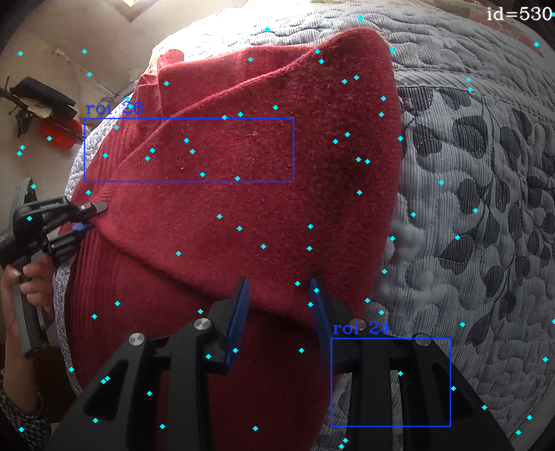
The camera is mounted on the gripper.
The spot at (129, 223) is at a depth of twenty-one centimetres.
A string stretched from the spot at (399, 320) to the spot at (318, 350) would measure five centimetres.
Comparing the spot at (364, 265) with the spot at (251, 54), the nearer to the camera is the spot at (364, 265).
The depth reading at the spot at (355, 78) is ten centimetres.
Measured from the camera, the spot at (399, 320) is eleven centimetres away.
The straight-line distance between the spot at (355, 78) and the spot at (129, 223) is twenty-five centimetres.
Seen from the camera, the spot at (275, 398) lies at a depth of thirteen centimetres.
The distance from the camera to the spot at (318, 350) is twelve centimetres.
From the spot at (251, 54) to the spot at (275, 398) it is twenty-seven centimetres.
